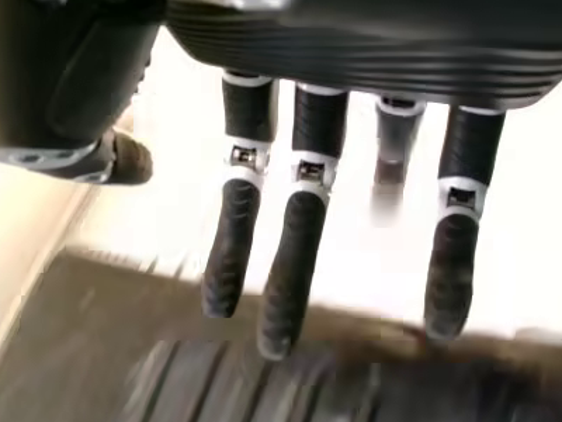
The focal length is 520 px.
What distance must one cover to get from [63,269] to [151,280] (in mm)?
50

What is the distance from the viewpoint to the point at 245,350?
16.6 cm

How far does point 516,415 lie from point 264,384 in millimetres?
75

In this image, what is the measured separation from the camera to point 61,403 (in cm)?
17.8

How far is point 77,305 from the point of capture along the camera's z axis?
204 mm

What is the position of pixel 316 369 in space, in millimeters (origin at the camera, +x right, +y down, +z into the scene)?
(10, 48, 151)

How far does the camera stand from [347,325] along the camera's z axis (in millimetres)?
155

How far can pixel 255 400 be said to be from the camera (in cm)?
15.3

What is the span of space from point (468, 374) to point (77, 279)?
16.2 centimetres

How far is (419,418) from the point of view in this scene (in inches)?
5.13

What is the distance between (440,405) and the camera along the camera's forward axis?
13.0cm

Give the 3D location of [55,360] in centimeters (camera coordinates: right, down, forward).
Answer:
(-9.1, 5.9, 19.0)

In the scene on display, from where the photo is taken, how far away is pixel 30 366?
19.3cm

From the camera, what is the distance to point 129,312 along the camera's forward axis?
0.634 feet

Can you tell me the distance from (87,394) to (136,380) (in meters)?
0.022

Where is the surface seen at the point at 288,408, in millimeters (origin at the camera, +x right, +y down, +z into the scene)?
(1, 59, 147)
